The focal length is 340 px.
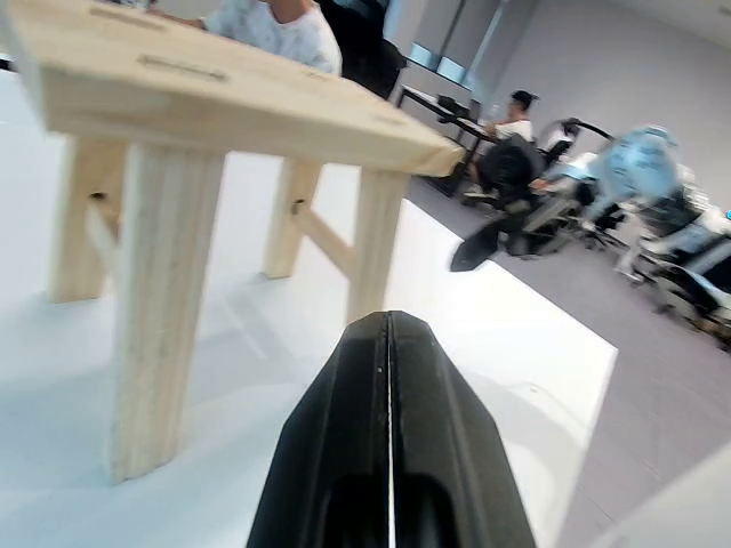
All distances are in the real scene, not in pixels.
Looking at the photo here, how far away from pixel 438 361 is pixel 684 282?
0.37 meters

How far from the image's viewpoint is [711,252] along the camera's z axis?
307 millimetres

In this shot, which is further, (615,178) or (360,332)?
(615,178)

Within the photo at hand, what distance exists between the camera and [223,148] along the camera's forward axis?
14.9cm

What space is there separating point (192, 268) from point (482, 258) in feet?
0.78

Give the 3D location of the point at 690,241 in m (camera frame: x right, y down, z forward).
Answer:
(0.285, -0.052, 0.315)

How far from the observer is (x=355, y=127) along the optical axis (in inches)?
7.20

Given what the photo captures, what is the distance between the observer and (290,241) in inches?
15.90

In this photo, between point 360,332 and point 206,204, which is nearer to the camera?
point 360,332

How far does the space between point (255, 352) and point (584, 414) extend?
0.43 meters

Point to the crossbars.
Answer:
[322, 239]

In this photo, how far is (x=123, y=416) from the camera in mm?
196

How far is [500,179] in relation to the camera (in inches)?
12.44

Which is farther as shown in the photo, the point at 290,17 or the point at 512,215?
the point at 290,17

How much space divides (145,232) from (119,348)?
6.8 centimetres

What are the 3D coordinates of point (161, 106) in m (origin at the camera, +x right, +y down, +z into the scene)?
(-0.078, -0.069, 0.125)

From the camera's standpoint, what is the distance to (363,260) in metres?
0.26

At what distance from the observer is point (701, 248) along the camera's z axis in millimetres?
311
